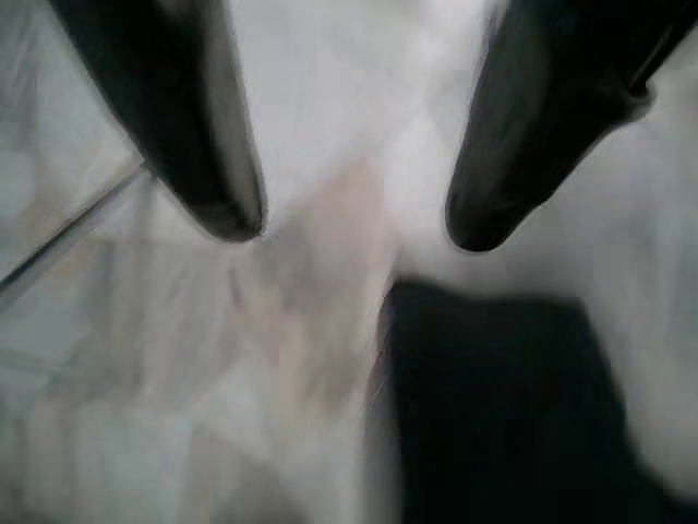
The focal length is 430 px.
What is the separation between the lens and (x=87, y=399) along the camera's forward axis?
86.2 centimetres

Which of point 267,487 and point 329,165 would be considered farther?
point 267,487

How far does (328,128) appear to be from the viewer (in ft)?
2.07

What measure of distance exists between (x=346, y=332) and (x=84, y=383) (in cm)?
57.0

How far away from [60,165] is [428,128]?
26.88 inches

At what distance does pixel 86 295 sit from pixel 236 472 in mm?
440

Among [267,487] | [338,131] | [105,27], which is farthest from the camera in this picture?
[267,487]

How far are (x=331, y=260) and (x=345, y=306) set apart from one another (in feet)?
0.24

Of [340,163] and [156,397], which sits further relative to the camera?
[156,397]

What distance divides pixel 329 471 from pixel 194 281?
16.22 inches

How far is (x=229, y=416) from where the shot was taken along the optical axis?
792 millimetres

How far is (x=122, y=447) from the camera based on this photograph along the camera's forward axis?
2.815 feet

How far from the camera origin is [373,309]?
658mm

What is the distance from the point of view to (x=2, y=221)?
0.85 metres

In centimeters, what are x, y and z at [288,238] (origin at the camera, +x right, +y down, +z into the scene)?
(-9.8, -4.5, 68.5)

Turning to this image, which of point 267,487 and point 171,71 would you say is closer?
point 171,71

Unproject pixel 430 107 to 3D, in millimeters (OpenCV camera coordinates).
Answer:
(108, -217, 590)

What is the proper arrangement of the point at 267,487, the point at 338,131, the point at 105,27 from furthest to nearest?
the point at 267,487 > the point at 338,131 > the point at 105,27

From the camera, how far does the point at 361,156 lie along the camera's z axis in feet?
2.05

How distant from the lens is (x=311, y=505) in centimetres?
79.0

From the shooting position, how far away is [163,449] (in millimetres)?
835

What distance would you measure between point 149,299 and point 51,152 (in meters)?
0.34

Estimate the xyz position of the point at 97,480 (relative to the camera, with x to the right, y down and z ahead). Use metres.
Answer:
(-0.526, 0.445, 0.890)
